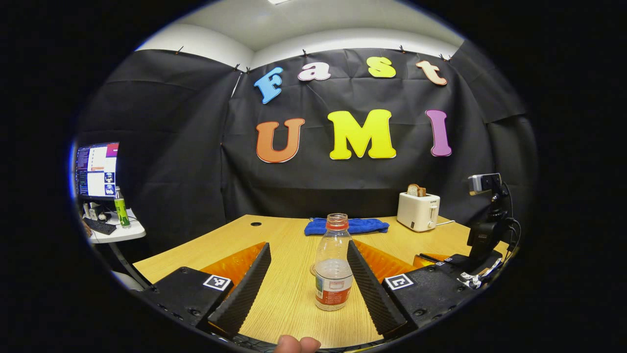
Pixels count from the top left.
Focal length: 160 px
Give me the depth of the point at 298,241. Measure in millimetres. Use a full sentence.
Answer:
The range from the camera to the point at 298,241 is 499 millimetres.
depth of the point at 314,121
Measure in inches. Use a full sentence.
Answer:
The point at 314,121 sits 30.0 inches from the camera.
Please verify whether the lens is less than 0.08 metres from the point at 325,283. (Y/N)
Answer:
N.
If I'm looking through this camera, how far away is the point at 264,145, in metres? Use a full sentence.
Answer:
From the viewpoint of this photo, the point at 264,145 is 0.814 metres away.
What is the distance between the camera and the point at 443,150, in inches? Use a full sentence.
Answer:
The distance between the lens and the point at 443,150 is 24.6 inches.
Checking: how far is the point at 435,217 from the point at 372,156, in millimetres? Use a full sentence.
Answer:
The distance of the point at 435,217 from the point at 372,156 is about 435 millimetres.
